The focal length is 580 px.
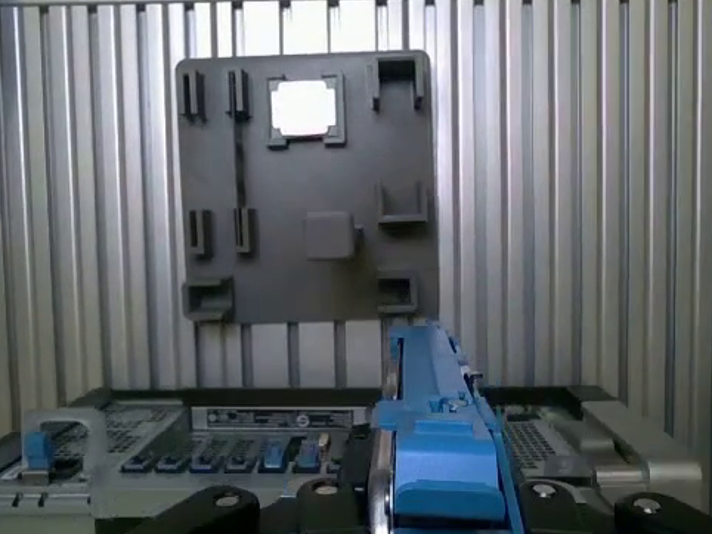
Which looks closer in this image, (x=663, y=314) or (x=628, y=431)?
(x=628, y=431)

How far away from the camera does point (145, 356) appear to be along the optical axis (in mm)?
493

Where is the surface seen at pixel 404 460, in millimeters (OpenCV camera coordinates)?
(8, 34, 100)

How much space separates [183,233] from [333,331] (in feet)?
0.486

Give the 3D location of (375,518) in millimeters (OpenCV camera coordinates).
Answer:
(3, 43, 98)

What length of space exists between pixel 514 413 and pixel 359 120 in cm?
26.3

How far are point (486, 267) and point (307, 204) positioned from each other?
0.157 m

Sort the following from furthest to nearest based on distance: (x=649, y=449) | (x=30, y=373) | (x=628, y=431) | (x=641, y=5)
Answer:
(x=30, y=373), (x=641, y=5), (x=628, y=431), (x=649, y=449)

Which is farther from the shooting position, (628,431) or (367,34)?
(367,34)

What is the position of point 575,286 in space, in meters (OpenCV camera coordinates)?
(0.183, 0.017, 0.475)

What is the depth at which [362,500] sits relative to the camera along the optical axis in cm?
10.0

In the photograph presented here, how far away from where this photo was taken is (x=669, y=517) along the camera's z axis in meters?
0.093

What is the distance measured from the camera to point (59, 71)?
48.6 cm

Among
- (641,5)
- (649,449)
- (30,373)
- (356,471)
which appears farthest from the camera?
(30,373)

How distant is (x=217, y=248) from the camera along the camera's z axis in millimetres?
479

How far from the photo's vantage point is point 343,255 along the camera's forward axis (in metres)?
0.338

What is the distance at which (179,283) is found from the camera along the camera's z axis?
0.489 meters

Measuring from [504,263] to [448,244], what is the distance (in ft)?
0.163

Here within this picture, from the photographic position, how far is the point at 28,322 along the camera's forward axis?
496mm

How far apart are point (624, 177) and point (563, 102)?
80 mm

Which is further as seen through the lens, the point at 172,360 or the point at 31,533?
the point at 172,360

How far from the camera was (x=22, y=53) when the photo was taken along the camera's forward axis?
19.15 inches

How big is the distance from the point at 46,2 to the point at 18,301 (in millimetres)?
249
